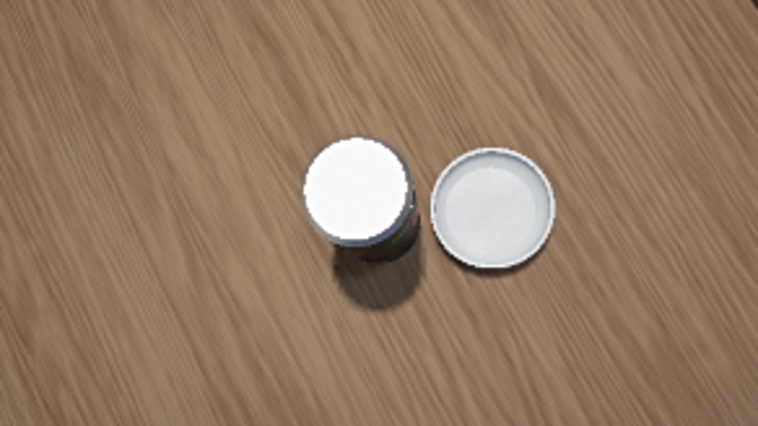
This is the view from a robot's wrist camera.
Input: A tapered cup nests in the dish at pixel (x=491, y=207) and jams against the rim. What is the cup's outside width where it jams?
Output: 8.6 cm
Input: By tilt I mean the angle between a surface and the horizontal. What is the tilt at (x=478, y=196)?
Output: 0°
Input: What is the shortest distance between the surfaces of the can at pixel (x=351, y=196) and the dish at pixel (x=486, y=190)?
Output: 0.8 cm
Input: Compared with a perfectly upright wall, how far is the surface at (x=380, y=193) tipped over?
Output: 90°
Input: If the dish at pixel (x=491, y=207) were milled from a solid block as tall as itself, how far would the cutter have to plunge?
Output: 1.6 cm
